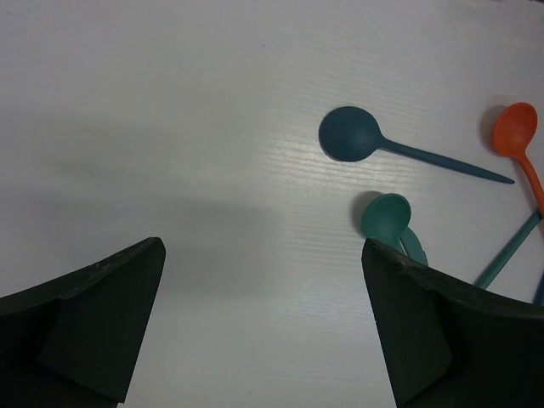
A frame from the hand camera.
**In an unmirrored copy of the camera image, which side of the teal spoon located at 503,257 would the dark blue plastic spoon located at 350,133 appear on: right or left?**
Left.

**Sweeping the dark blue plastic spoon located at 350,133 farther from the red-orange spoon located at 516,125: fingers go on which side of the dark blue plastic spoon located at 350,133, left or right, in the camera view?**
Right.

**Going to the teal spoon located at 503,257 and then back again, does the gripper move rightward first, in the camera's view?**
Yes.

